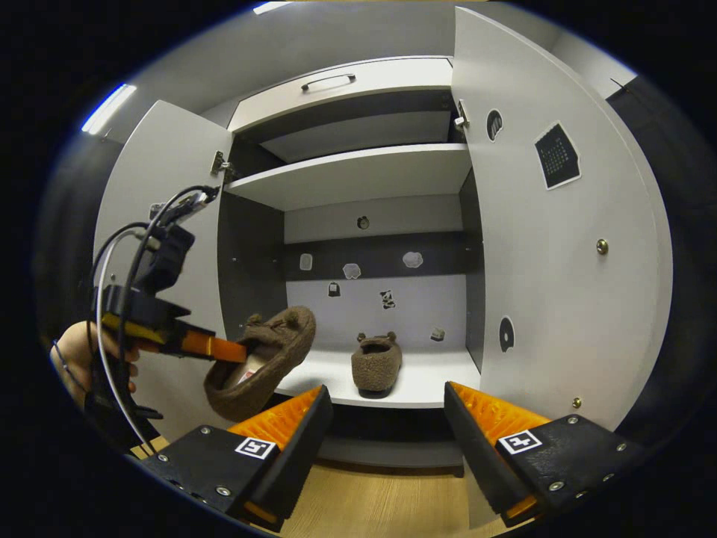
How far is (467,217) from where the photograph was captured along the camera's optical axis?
0.49 m

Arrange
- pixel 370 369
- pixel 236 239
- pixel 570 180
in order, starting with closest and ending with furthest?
pixel 570 180, pixel 370 369, pixel 236 239

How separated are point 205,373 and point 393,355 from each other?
1.342 ft

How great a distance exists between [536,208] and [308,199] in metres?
0.56

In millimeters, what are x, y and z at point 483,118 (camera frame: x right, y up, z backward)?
(141, 206, -199)

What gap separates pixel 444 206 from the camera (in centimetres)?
58.3

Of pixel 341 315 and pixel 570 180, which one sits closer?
pixel 570 180

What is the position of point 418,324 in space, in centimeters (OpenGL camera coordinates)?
(15.9, -16.9, -60.1)

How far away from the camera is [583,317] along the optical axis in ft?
0.28

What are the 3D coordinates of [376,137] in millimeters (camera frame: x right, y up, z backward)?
(41, 412, -564)

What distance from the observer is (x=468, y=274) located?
523 mm

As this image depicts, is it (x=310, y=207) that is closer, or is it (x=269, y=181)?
(x=269, y=181)

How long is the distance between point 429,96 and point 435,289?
0.53 m

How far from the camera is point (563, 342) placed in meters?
0.10

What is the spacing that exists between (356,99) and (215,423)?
86.2 centimetres

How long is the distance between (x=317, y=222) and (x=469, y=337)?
554 mm

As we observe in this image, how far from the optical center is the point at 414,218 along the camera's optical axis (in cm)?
60.6

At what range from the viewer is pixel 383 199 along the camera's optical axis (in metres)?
0.63

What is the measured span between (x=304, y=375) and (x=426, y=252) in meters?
0.45

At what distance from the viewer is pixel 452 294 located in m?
0.57

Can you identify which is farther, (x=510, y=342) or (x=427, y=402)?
(x=427, y=402)

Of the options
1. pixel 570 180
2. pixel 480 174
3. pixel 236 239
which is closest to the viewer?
pixel 570 180

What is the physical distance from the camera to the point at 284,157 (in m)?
0.65
